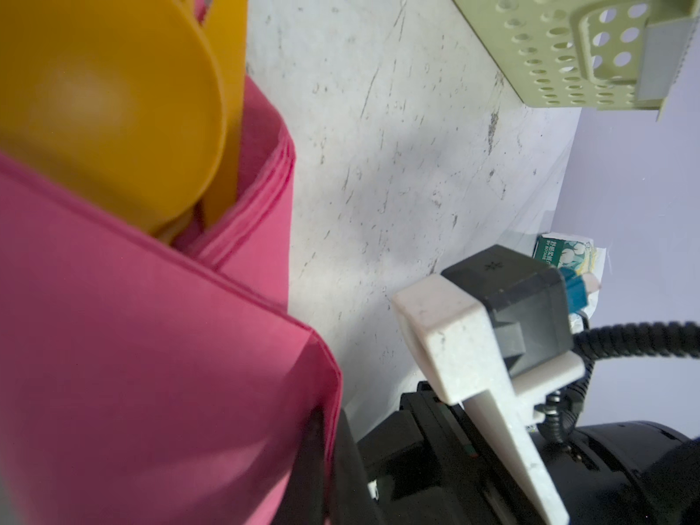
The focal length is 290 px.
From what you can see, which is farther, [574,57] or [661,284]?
[661,284]

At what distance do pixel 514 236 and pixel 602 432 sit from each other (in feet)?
0.693

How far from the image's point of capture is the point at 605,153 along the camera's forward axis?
48.7 centimetres

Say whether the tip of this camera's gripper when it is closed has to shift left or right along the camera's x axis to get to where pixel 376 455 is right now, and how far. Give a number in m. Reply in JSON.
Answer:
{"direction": "right", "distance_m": 0.019}

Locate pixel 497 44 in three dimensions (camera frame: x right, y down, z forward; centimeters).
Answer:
(8.2, -11.5, 17.1)

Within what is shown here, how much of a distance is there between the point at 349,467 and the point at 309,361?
0.082ft

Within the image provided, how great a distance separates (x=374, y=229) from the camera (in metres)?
0.140

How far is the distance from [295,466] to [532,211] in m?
0.400

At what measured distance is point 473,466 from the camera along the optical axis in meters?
0.127

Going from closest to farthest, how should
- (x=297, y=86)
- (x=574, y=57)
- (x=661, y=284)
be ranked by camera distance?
(x=297, y=86), (x=574, y=57), (x=661, y=284)

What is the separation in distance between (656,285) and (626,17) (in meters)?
0.519

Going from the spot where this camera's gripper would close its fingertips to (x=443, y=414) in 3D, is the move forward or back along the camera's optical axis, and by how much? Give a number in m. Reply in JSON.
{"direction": "forward", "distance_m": 0.055}

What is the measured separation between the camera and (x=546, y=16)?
14.1 centimetres

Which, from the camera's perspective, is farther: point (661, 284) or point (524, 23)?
point (661, 284)

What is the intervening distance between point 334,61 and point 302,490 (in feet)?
0.380

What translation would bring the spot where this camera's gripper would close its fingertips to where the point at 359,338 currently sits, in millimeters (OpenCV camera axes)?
(12, -13, 59)

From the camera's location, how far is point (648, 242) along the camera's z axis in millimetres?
479

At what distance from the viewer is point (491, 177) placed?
24.1 cm

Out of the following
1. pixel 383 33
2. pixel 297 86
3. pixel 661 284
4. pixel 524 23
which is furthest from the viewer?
pixel 661 284

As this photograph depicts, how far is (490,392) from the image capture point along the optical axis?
92 mm

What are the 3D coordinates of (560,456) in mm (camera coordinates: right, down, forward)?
(96, 83, 144)

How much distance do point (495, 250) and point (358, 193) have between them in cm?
5.6

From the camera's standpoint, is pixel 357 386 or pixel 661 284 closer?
pixel 357 386

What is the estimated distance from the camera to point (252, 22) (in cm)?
7.6

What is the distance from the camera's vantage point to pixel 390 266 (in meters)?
0.159

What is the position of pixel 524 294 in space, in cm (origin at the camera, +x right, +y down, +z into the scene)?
(4.8, 0.8, 8.6)

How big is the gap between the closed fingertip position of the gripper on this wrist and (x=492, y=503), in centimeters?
7.4
